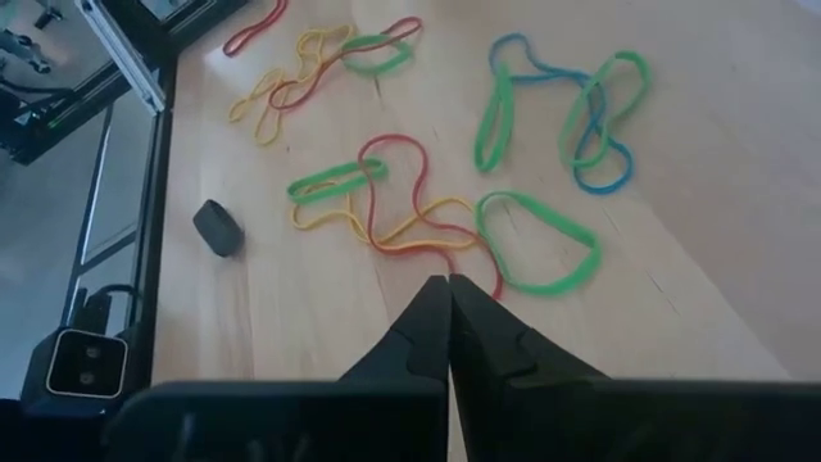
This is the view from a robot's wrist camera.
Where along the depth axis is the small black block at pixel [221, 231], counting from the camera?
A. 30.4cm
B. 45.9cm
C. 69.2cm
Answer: A
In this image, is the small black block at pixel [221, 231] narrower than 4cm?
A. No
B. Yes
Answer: B
